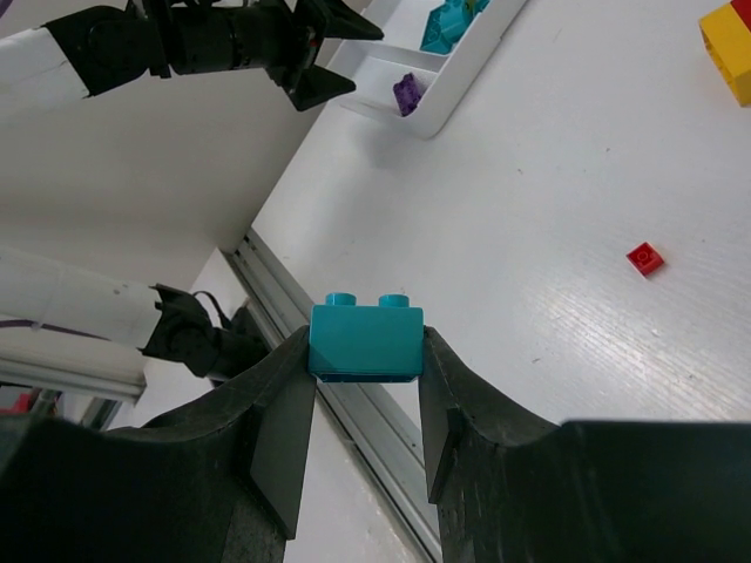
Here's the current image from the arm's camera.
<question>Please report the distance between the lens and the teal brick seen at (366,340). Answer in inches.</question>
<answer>5 inches</answer>
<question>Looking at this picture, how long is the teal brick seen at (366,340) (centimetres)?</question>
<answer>3 centimetres</answer>
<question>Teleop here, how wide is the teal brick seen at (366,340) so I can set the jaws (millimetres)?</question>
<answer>21 millimetres</answer>
